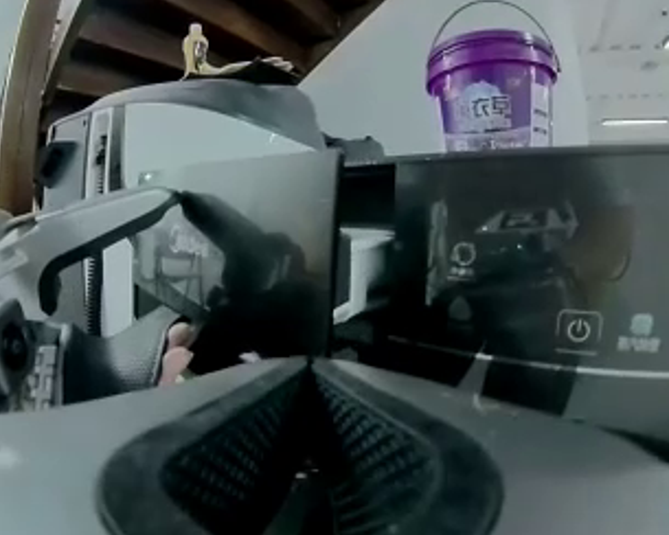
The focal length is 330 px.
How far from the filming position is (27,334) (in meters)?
0.106

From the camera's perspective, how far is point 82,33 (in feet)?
2.793

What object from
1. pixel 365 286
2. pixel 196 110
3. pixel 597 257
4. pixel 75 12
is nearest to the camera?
pixel 597 257

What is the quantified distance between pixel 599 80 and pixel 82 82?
5332mm

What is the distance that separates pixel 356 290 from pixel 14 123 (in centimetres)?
157.9

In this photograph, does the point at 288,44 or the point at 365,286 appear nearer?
the point at 365,286

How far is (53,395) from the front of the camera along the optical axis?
0.449ft

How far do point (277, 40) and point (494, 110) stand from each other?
1598mm

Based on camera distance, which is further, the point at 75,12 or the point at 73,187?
the point at 75,12

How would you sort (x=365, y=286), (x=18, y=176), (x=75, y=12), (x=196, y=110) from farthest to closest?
(x=18, y=176) > (x=75, y=12) > (x=196, y=110) > (x=365, y=286)

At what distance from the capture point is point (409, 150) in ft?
5.109

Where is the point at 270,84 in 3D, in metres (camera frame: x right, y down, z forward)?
(-0.136, -0.391, 0.631)

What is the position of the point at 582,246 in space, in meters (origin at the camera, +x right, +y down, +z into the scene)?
(0.103, -0.005, 0.122)

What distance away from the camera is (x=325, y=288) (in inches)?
5.14

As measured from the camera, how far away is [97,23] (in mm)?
877

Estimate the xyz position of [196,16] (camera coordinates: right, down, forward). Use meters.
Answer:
(-0.578, -1.025, 1.054)

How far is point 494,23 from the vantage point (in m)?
1.229

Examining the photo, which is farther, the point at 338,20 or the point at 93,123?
the point at 338,20

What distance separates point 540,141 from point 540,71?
80mm

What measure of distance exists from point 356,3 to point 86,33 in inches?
52.99

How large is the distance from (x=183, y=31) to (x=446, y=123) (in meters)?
1.465

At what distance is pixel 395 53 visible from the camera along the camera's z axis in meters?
1.458

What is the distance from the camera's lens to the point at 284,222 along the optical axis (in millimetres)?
137
